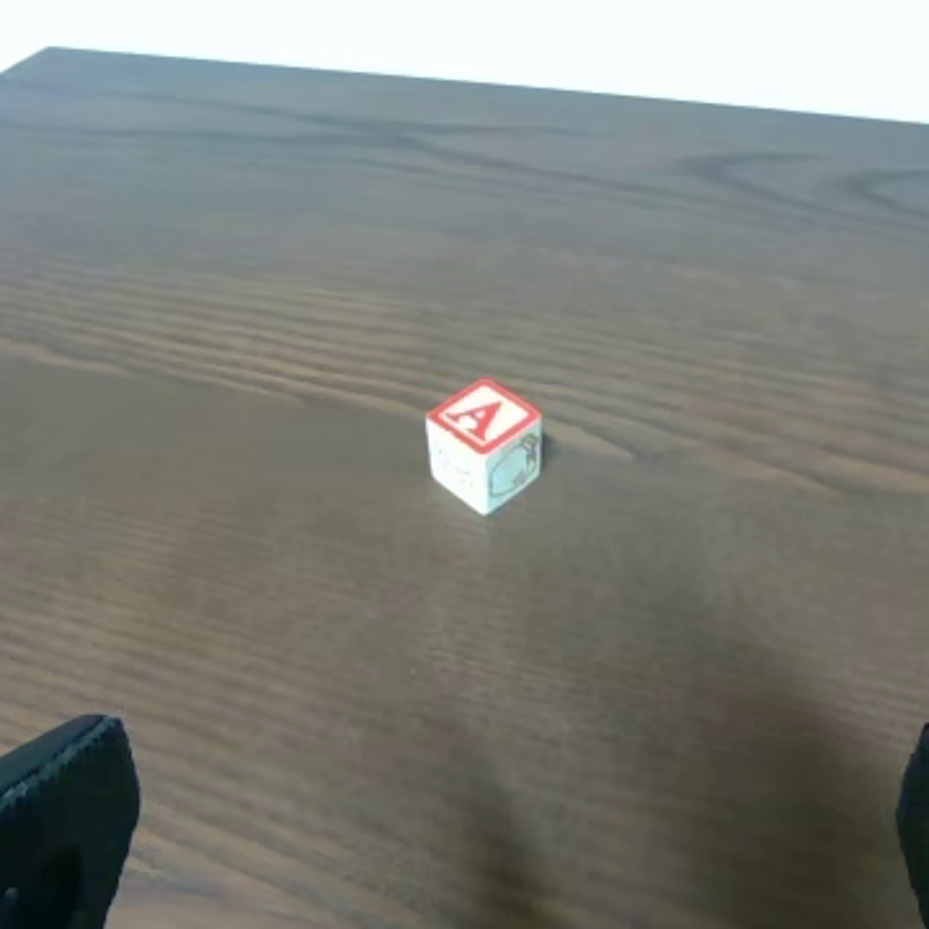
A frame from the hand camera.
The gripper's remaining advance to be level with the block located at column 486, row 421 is 8 inches.
